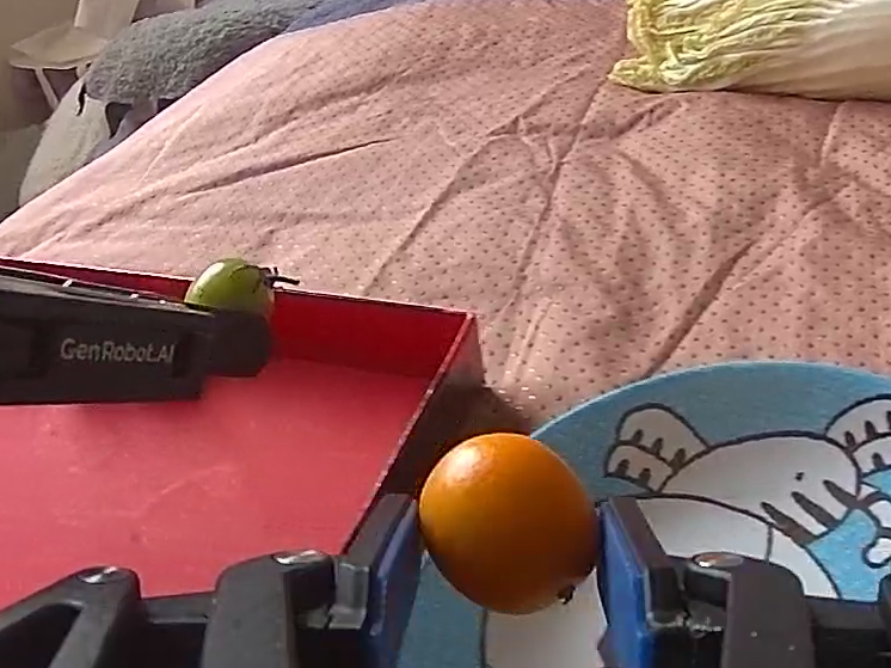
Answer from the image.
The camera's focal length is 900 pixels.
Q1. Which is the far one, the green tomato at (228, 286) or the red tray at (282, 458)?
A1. the red tray

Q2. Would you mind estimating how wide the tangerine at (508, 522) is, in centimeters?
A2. 2.6 centimeters

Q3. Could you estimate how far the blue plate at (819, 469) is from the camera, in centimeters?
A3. 27.4 centimeters

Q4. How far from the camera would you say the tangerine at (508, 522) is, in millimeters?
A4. 131 millimeters

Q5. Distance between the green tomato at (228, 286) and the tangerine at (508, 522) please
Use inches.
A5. 5.3 inches

